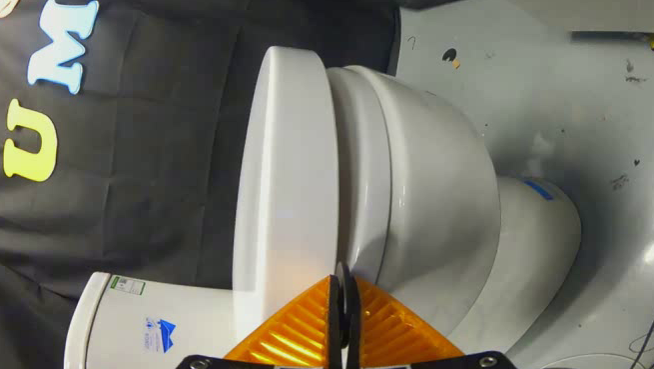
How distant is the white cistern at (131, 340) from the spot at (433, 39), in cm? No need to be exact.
96 cm
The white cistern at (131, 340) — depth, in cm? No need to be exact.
34 cm
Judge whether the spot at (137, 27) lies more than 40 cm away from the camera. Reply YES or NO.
YES
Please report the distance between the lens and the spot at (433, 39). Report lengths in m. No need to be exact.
0.74 m
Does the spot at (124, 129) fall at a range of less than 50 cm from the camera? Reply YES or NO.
NO
